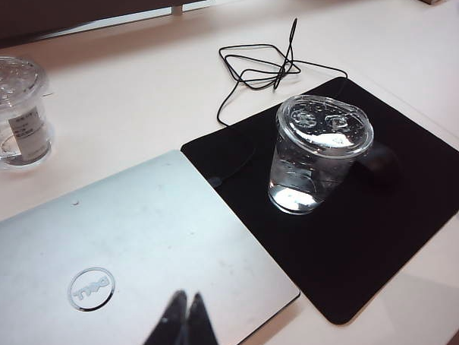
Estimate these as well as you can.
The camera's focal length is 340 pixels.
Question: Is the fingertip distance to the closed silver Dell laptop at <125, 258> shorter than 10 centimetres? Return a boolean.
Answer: false

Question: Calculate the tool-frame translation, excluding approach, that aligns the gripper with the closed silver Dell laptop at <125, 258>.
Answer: 8.8 centimetres left, 16.4 centimetres down

